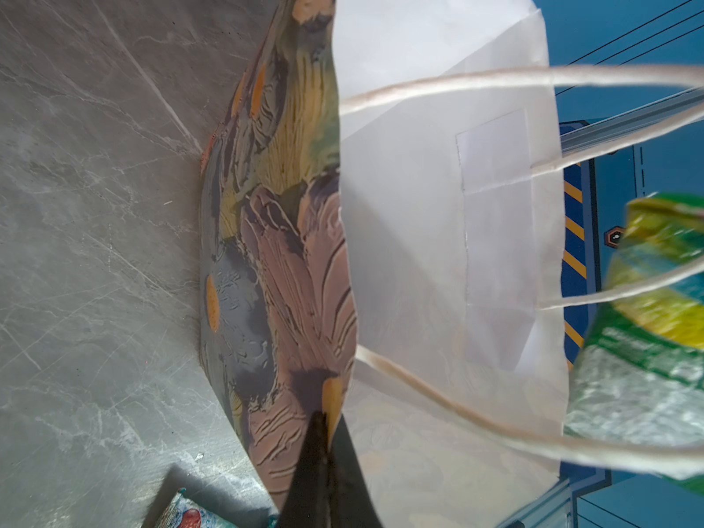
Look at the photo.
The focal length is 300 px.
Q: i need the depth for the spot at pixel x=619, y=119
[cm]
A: 65.7
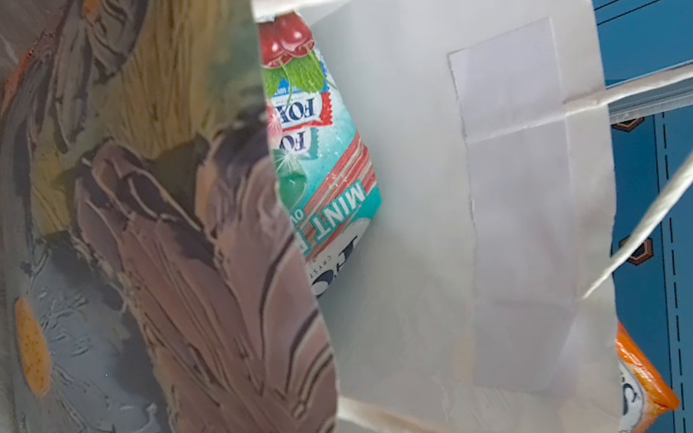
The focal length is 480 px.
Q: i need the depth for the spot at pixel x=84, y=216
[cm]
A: 12.8
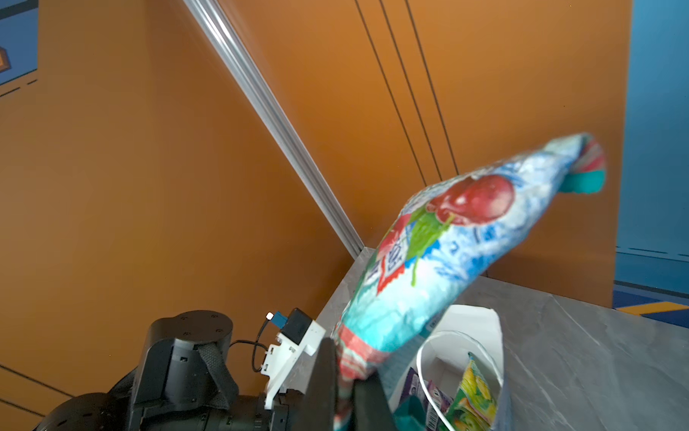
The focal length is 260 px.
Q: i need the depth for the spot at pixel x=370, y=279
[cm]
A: 7.9
